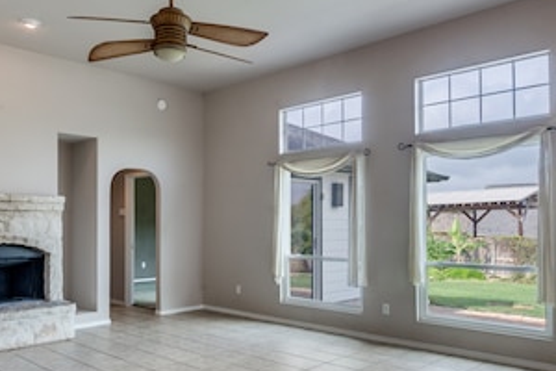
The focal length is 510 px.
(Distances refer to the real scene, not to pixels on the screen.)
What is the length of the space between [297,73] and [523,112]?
2.77m

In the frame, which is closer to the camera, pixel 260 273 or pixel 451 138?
pixel 451 138

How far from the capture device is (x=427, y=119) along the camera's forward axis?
232 inches

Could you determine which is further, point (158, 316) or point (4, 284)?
point (158, 316)

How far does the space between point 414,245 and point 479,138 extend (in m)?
1.24

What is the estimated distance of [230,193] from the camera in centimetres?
759

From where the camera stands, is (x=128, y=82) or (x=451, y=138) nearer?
(x=451, y=138)

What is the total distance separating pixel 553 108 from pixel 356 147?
198 centimetres

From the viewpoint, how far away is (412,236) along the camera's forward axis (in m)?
5.67

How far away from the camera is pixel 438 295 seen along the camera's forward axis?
18.7 ft

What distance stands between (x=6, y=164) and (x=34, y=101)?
0.86 meters

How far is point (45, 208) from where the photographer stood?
5.64 m

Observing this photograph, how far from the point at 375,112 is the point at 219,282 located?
3372mm

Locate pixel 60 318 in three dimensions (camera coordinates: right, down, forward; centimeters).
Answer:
(-249, 152, 539)

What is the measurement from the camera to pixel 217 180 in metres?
7.78

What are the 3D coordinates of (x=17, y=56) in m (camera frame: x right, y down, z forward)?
(-3.08, -1.51, 5.73)

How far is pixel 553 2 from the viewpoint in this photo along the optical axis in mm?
5176

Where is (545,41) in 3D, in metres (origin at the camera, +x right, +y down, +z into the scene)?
(2.35, -1.26, 5.18)

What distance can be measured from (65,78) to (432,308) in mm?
5082

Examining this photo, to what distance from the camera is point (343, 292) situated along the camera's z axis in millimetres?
6702

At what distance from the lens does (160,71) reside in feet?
22.4
